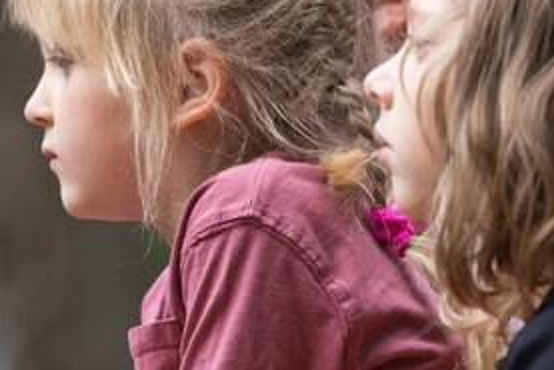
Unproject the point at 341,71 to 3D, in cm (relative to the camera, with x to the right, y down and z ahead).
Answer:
(8, -14, 532)

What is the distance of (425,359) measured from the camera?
16.3 ft

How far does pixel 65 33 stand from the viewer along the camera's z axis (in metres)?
5.26

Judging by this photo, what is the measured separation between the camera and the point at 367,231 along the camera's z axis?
505cm

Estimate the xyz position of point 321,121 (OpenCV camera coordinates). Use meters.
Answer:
(0.05, -0.08, 5.25)

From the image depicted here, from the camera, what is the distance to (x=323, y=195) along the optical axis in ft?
16.3

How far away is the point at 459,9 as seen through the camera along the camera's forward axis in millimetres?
4447

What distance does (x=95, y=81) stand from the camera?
17.2 ft

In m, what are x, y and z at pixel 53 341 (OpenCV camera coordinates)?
(-0.90, 0.62, 17.50)

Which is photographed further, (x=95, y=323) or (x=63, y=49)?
(x=95, y=323)

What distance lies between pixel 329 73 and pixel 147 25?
0.25 m

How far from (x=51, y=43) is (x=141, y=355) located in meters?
0.46

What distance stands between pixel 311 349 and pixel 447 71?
21.6 inches

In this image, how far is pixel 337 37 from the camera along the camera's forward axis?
5312 millimetres

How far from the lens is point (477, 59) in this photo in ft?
14.1

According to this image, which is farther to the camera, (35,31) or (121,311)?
(121,311)

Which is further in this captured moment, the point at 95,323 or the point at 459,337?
the point at 95,323

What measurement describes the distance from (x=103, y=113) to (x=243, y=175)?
0.35 meters

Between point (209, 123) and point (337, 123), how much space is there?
0.17 meters

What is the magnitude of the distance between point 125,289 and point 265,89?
13.1m

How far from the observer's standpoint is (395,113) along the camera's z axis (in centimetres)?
459
